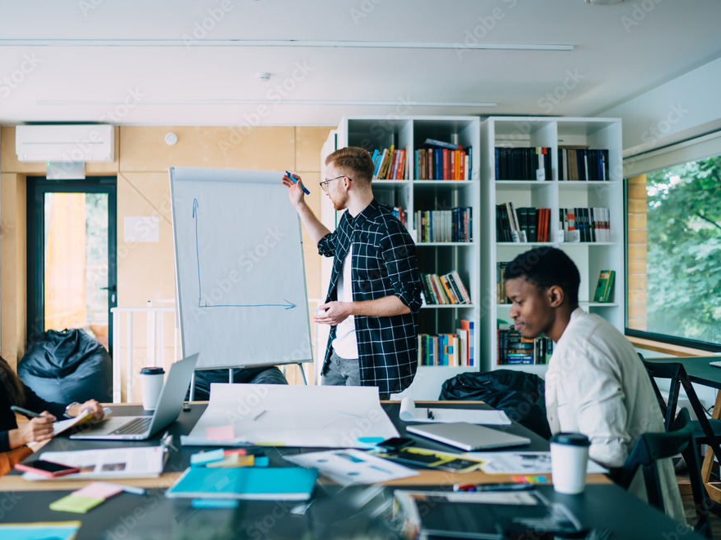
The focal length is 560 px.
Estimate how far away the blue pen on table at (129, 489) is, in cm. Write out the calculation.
Opposite edges: (109, 484), (145, 489)
Actual span ≈ 6.7 cm
Span in pixels = √((145 - 109)² + (489 - 484)²) = 36 px
Distance from the camera = focal length · actual span / span in pixels = 560 · 6.7 / 36 = 104.2 cm
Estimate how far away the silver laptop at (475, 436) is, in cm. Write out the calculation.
Opposite edges: (408, 425), (520, 445)
Actual span ≈ 27.6 cm
Span in pixels = √((520 - 408)² + (445 - 425)²) = 114 px
Distance from the camera = focal length · actual span / span in pixels = 560 · 27.6 / 114 = 135.6 cm
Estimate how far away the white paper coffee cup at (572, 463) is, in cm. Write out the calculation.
Opposite edges: (571, 432), (565, 493)
Actual span ≈ 11.3 cm
Span in pixels = √((571 - 565)² + (493 - 432)²) = 61 px
Distance from the camera = focal length · actual span / span in pixels = 560 · 11.3 / 61 = 103.7 cm
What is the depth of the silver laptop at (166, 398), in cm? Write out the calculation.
Opposite edges: (73, 438), (196, 353)
Actual span ≈ 39.1 cm
Span in pixels = √((196 - 73)² + (438 - 353)²) = 150 px
Distance from the camera = focal length · actual span / span in pixels = 560 · 39.1 / 150 = 146.0 cm
